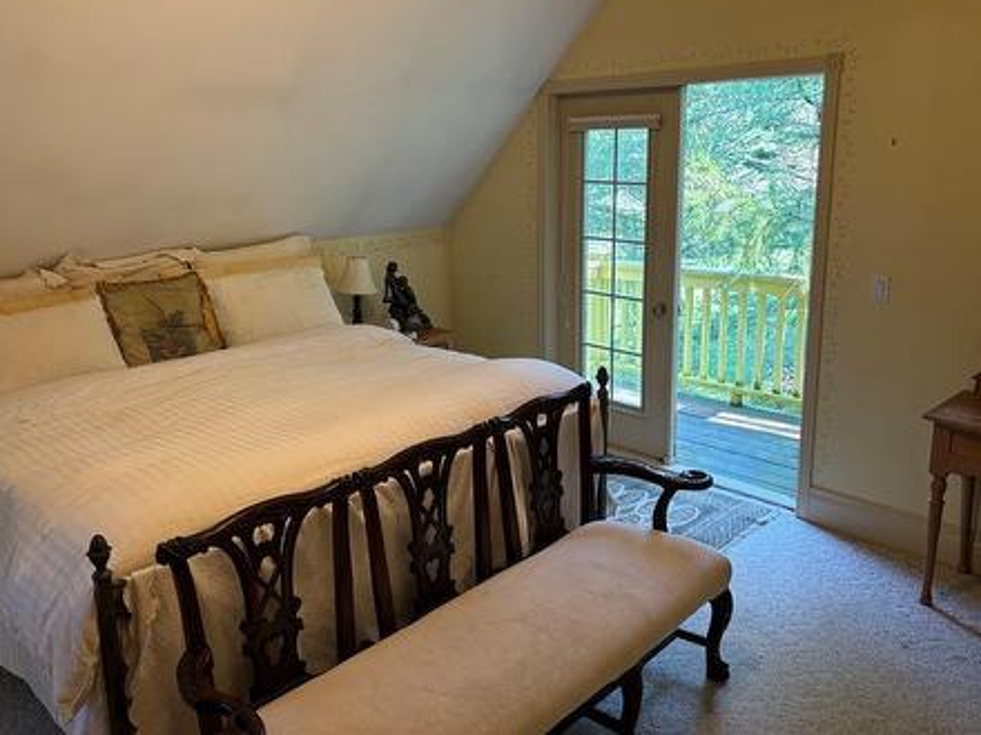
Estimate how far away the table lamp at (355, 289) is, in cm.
418.8
